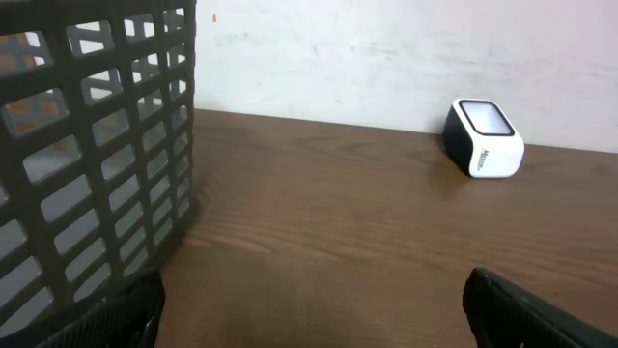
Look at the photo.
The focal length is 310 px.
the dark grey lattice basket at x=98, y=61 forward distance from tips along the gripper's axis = 0.086 metres.
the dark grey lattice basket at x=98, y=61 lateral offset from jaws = Left: 0.102 metres.
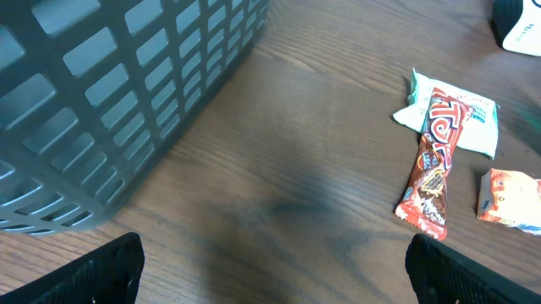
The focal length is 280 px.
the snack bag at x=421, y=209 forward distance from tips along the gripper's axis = 0.148 metres.
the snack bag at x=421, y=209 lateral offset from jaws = Right: 0.148 metres.
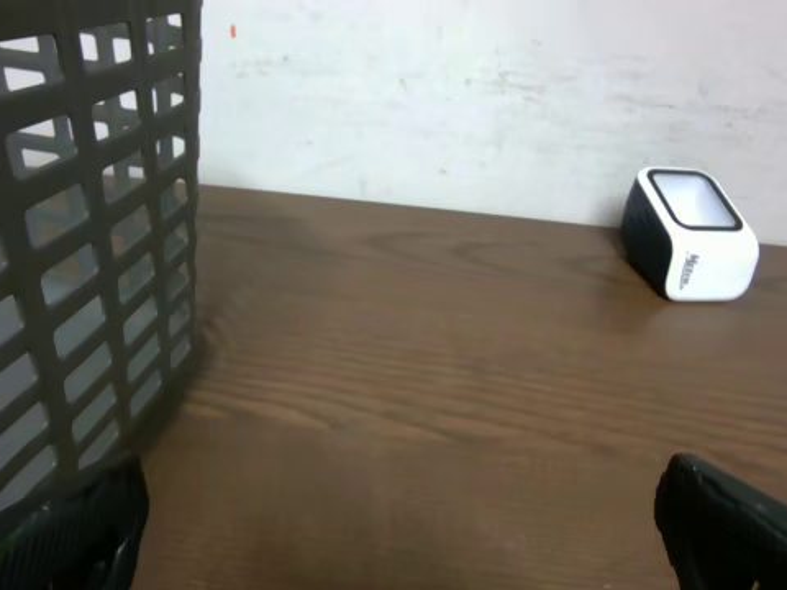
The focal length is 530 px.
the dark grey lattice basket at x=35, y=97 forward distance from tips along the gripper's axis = 0.087 metres.
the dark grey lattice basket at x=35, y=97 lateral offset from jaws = Left: 0.101 metres.
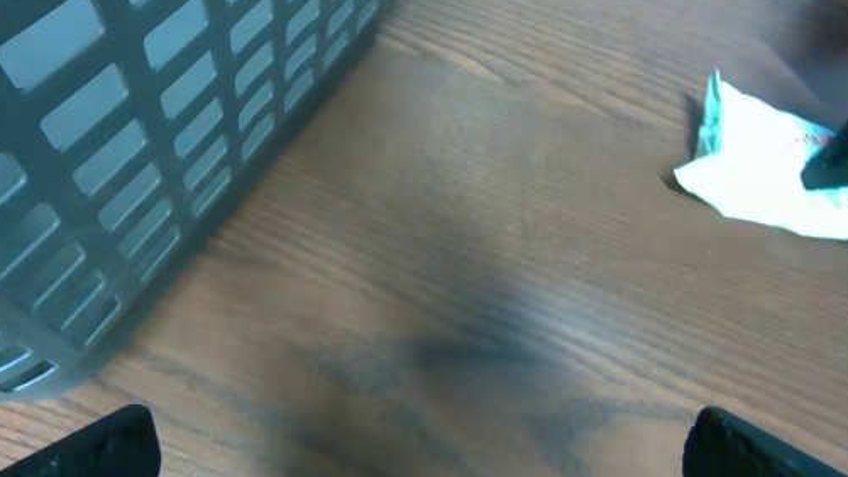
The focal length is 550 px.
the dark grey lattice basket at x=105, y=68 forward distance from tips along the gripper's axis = 0.088 metres.
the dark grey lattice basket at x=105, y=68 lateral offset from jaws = Left: 0.087 metres.
